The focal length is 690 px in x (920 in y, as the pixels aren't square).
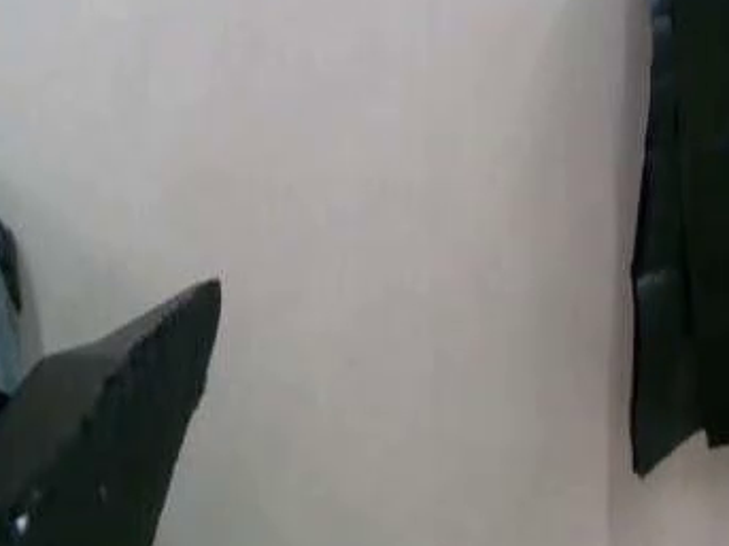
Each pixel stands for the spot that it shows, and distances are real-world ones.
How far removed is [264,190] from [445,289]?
0.472ft

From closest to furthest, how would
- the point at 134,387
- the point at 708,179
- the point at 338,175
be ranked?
1. the point at 134,387
2. the point at 708,179
3. the point at 338,175

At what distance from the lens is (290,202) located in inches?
20.03

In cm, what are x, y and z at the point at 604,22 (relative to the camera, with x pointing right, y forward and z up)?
(16.7, 46.1, 12.9)

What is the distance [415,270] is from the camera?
0.514m

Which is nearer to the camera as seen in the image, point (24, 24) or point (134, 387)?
point (134, 387)

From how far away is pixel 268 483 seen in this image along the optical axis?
0.569 m

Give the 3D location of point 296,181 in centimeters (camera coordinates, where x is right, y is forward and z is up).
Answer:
(-4.6, 50.4, 4.9)

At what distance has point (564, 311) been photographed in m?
0.514

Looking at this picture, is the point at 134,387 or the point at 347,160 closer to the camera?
the point at 134,387

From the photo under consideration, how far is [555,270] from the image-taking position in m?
0.506

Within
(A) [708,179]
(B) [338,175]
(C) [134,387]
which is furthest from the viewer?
(B) [338,175]

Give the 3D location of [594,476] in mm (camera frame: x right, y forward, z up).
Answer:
(192, 548, -127)

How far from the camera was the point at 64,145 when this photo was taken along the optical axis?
0.509 meters

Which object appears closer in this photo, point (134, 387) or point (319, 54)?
point (134, 387)

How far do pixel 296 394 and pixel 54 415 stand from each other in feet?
1.513

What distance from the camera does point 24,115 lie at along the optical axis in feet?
1.659

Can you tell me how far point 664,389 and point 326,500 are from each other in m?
0.277

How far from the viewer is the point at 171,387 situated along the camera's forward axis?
0.359 feet

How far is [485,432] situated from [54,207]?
1.146 feet

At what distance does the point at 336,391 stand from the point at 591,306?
0.205 m

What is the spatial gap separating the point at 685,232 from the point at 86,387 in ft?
1.355

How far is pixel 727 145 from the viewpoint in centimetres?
40.3
